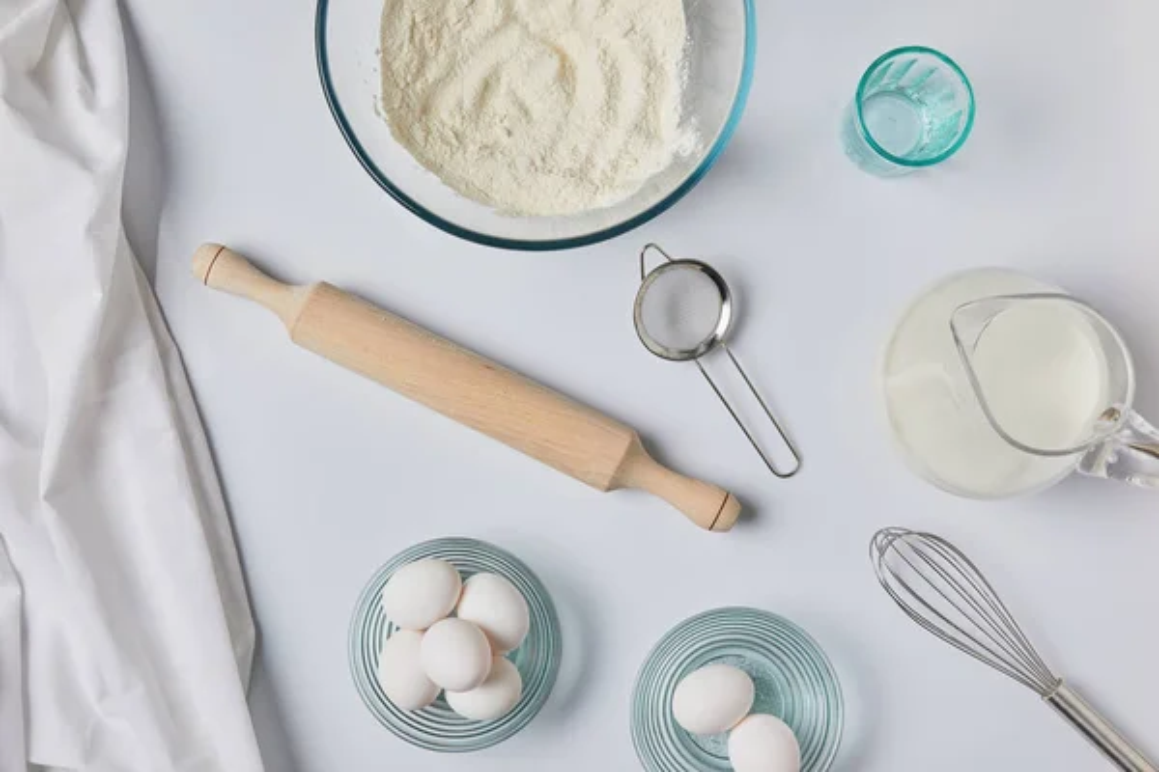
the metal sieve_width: 0.06 m
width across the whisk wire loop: 0.05 m
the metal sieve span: 0.18 m
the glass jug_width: 0.14 m
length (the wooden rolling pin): 0.39 m
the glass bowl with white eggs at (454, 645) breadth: 0.14 m
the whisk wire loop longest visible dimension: 0.16 m
